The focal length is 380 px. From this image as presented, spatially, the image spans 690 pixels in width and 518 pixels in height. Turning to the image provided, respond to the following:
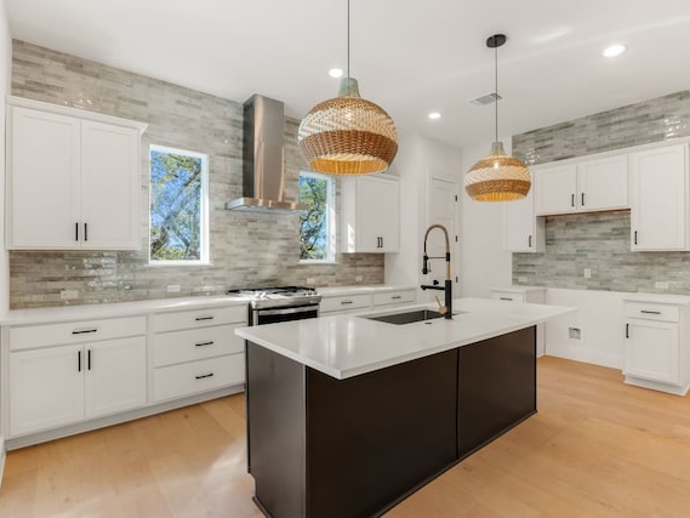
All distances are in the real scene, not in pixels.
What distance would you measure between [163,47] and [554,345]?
5.34 m

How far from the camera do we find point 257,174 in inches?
157

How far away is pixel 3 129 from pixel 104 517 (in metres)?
2.48

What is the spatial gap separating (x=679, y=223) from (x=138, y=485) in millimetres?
4968

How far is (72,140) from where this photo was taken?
295 cm

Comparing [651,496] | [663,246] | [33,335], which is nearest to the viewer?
[651,496]

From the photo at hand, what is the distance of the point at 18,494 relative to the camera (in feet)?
7.12

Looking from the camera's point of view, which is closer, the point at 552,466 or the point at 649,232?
the point at 552,466

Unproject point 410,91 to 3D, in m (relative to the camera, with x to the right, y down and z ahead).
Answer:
(0.67, -1.71, 3.92)

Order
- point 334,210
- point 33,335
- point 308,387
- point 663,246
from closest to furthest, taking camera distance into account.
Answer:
point 308,387 → point 33,335 → point 663,246 → point 334,210

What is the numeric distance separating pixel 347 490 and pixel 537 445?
5.11ft

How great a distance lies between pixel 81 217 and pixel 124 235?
0.31 m

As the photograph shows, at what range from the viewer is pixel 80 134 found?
118 inches

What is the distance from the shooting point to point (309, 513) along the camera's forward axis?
167cm

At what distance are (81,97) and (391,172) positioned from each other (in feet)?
12.0

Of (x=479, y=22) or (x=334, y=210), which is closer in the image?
(x=479, y=22)

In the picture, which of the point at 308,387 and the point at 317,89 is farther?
the point at 317,89

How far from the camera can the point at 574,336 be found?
474cm

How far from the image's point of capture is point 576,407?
3.29 m

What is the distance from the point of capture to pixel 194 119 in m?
3.92

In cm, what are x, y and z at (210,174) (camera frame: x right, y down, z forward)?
(-138, -88, 401)

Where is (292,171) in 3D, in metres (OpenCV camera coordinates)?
(-0.62, -1.05, 4.65)

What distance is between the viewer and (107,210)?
3.10m
